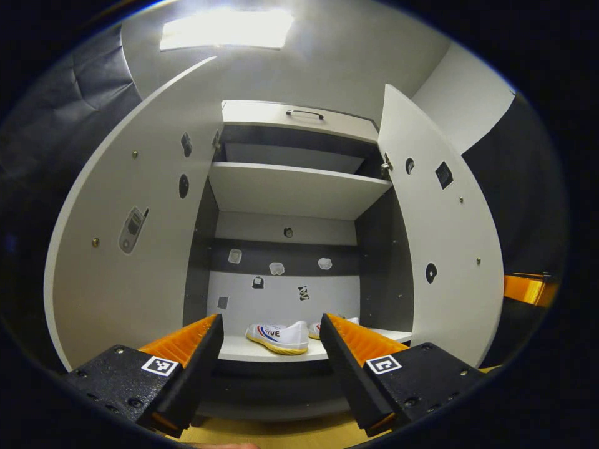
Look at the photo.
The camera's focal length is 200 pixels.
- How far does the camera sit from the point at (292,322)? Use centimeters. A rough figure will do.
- Its depth is about 53cm.
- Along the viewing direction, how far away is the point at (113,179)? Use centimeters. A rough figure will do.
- 11cm or so.
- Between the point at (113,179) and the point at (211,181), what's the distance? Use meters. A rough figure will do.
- About 0.38m, straight-line.
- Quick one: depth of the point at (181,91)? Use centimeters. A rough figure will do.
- I'd estimate 19cm.
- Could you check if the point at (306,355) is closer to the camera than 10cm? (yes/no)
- No.
